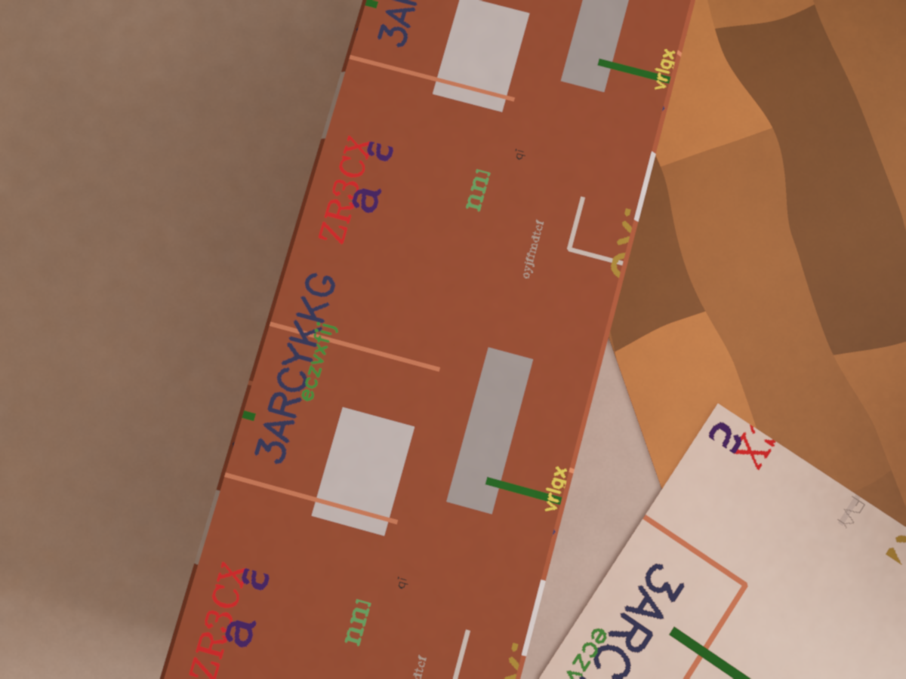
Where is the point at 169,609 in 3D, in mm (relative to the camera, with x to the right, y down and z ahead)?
(-78, 74, 356)

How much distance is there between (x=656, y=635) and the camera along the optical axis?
35.4cm

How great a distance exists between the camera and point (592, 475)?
36.1 centimetres

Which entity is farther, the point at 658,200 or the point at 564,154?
the point at 658,200

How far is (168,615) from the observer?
1.167ft

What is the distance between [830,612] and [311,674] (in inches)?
7.94

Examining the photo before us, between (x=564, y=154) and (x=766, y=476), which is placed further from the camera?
(x=766, y=476)

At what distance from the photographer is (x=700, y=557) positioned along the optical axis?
35.7 cm

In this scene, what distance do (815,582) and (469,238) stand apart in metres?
0.195

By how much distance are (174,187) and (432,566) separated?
20.7cm

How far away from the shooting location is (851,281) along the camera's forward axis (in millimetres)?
369

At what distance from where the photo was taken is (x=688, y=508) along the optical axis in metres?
0.359

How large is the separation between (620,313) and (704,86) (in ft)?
0.236

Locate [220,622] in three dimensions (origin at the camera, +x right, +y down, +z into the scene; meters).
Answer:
(-0.036, 0.044, 0.199)

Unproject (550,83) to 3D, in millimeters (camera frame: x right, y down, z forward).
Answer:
(16, -42, 212)

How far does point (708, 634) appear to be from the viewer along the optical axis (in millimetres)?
354

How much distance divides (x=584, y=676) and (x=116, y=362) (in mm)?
157

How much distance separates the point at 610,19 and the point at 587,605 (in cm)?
18.9

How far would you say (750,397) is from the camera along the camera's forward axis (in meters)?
0.364

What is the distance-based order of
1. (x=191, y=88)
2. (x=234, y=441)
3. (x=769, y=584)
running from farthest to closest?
(x=191, y=88) → (x=769, y=584) → (x=234, y=441)

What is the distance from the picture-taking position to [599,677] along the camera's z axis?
1.155 feet

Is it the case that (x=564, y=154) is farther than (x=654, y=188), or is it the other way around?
(x=654, y=188)

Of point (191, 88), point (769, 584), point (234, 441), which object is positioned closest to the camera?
point (234, 441)
